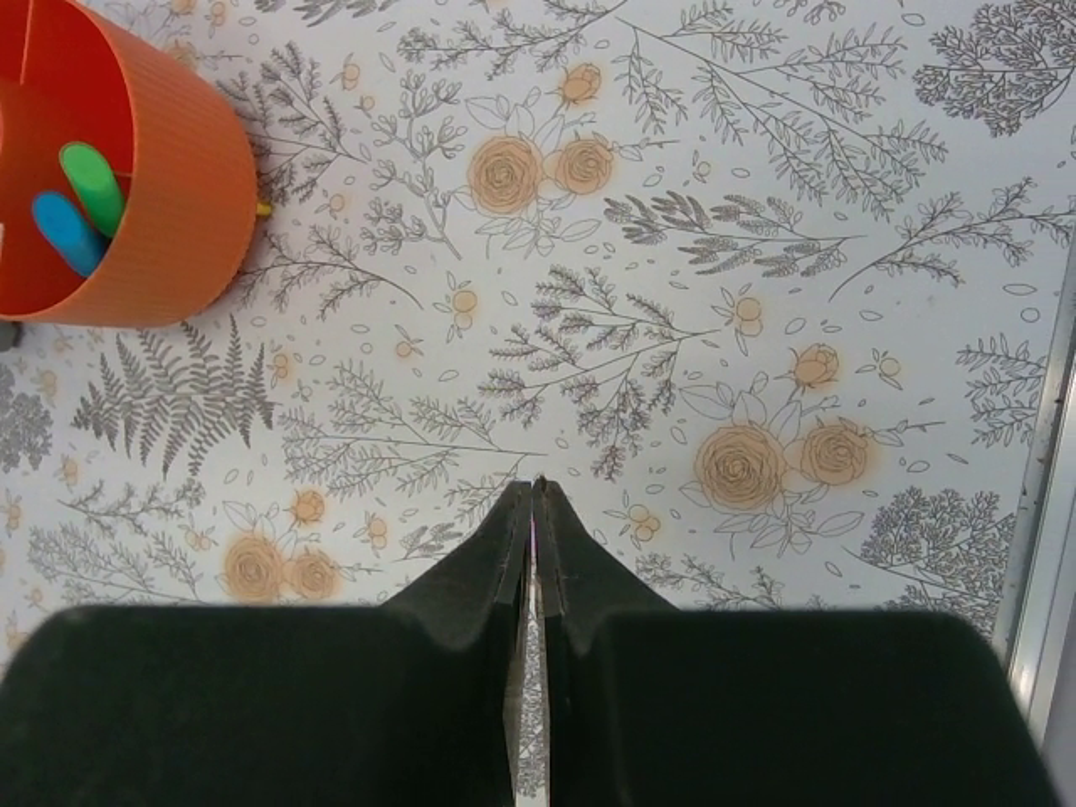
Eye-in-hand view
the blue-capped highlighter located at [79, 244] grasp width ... 1.6cm
